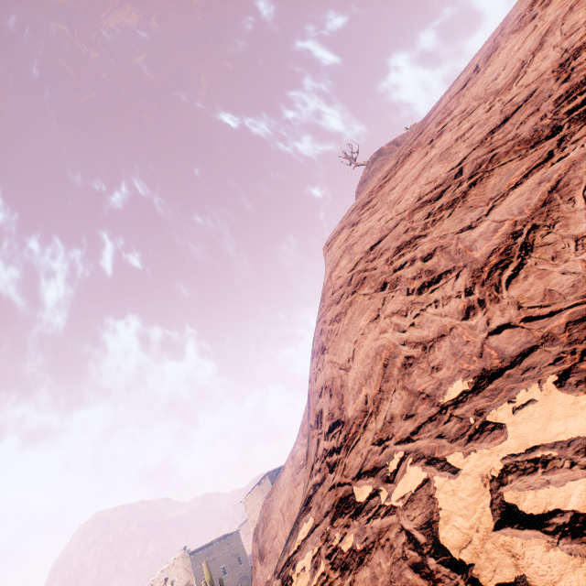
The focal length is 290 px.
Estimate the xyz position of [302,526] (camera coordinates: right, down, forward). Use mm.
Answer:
(141, 3427, 4309)

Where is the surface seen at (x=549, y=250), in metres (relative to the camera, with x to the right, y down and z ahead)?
(2.49, -0.41, 2.85)

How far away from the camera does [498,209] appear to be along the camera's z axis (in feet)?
12.5

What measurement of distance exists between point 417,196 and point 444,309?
372 centimetres

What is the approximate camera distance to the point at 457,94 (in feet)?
28.0

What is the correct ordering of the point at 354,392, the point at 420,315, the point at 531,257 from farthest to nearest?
the point at 354,392, the point at 420,315, the point at 531,257

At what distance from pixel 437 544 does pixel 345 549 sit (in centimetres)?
128

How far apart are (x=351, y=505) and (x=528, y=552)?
2.19 m

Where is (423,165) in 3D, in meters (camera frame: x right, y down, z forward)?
(3.31, -3.24, 7.43)

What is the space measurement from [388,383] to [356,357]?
1005 mm

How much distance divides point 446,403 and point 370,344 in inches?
80.6

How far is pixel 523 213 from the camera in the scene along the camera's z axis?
11.0 ft

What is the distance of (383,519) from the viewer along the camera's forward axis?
2.50 meters

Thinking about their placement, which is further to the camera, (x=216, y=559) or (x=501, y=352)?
(x=216, y=559)

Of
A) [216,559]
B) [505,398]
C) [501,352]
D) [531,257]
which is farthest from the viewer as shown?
[216,559]

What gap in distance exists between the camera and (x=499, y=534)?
1.51 metres

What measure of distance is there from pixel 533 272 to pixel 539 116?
125 inches

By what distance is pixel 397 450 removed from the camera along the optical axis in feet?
10.2

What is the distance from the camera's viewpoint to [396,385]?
13.1 ft

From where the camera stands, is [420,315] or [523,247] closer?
[523,247]

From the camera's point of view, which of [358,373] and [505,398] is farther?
[358,373]

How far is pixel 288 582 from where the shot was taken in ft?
11.1

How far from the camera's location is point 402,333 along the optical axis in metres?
4.33
